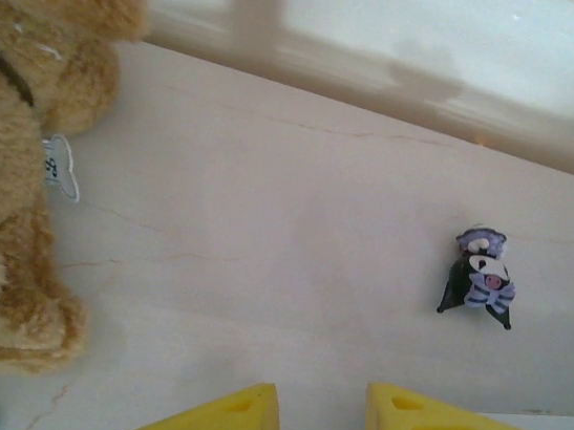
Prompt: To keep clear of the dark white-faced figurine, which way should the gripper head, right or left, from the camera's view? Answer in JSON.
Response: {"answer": "left"}

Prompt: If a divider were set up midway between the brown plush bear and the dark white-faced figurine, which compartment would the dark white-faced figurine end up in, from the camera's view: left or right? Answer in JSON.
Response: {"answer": "right"}

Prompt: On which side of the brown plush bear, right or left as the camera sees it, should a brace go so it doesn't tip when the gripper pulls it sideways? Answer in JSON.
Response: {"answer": "right"}

